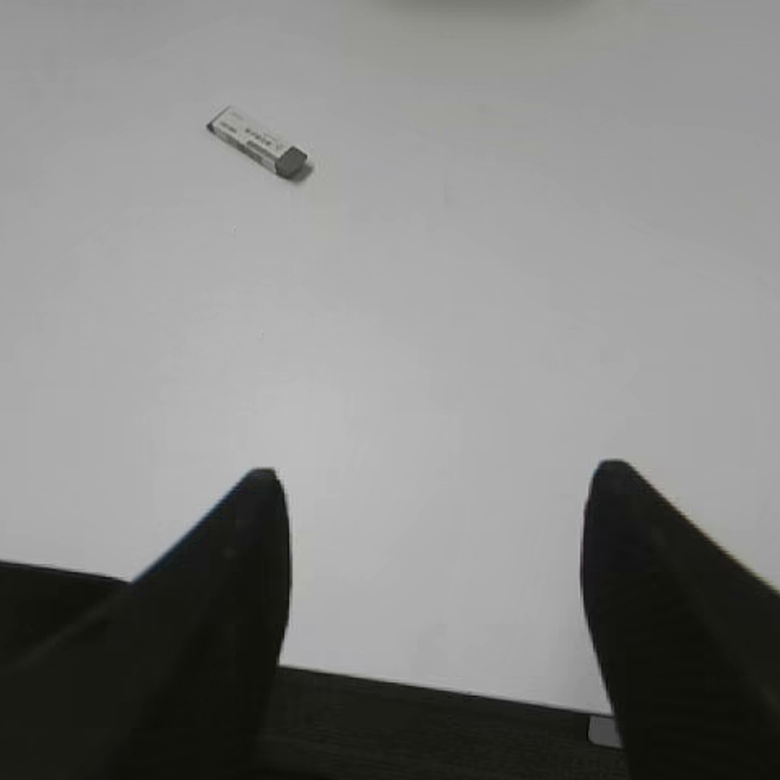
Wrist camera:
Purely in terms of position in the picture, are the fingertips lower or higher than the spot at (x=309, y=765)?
Higher.
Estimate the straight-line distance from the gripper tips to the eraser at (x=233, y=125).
Around 35.6 cm.
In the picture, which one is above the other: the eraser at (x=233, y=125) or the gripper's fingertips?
The eraser at (x=233, y=125).
